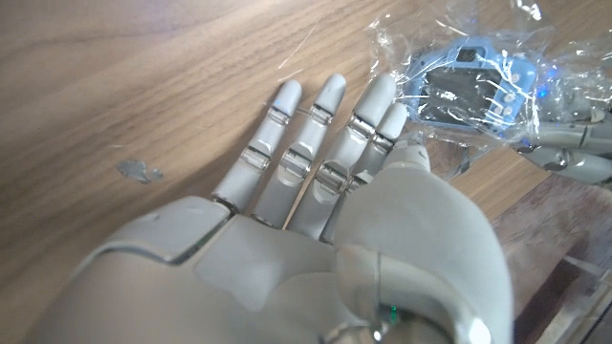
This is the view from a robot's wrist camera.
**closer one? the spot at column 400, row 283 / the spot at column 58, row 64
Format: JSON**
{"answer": "spot at column 400, row 283"}

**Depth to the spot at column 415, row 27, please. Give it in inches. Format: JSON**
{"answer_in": 6.3}

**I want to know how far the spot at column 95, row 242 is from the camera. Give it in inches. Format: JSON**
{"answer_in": 5.7}

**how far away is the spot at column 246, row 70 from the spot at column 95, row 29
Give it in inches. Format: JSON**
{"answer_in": 2.7}

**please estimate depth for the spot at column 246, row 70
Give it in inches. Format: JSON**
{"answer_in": 5.2}

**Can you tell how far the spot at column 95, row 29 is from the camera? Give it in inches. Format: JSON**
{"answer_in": 3.8}

